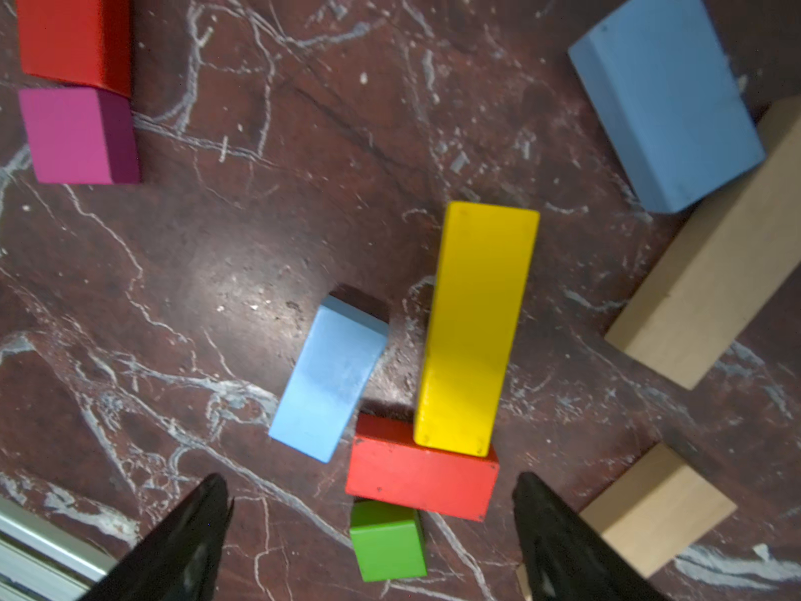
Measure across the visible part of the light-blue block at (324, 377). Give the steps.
Physical span ≈ 2.8 cm
Opposite edges: (296, 364), (360, 395)
Span in the image = √((360 − 296)² + (395 − 364)²) = 71 px
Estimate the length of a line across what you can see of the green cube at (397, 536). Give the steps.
Physical span ≈ 3.2 cm
Opposite edges: (352, 541), (423, 534)
Span in the image = √((423 − 352)² + (541 − 534)²) = 71 px
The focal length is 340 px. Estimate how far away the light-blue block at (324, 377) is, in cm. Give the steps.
Distance = focal length × physical span / span in the image = 340 × 2.8 / 71 = 13.4 cm
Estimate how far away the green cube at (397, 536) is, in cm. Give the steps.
Distance = focal length × physical span / span in the image = 340 × 3.2 / 71 = 15.3 cm
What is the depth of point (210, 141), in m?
0.13
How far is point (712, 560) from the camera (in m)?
0.16
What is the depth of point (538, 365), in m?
0.14
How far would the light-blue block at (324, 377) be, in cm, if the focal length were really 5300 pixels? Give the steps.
Distance = focal length × physical span / span in the image = 5300 × 2.8 / 71 = 209.0 cm
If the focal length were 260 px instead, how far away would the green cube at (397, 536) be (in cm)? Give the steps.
Distance = focal length × physical span / span in the image = 260 × 3.2 / 71 = 11.7 cm
